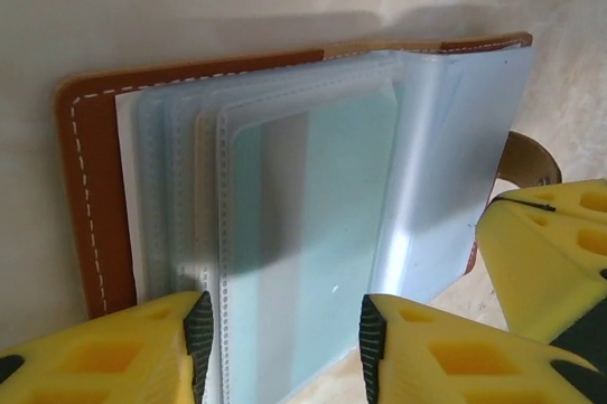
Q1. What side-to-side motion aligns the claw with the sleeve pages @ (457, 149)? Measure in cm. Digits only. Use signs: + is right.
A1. 5.6

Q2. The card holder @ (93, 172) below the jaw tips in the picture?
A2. no

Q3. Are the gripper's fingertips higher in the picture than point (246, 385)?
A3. yes

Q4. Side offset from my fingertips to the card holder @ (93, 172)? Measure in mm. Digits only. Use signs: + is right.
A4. -32

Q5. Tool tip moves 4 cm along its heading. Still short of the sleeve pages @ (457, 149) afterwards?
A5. yes

